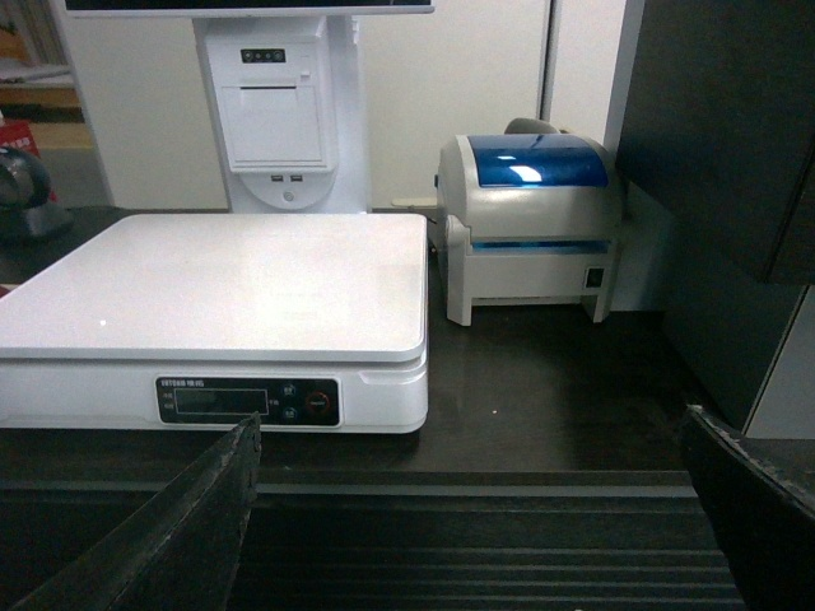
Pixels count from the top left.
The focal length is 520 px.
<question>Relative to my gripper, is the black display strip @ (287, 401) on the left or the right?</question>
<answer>Left.</answer>
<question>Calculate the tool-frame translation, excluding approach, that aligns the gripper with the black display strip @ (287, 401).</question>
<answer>10.5 centimeters left, then 16.5 centimeters down.</answer>
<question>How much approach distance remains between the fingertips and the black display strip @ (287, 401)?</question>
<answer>20.9 centimeters.</answer>
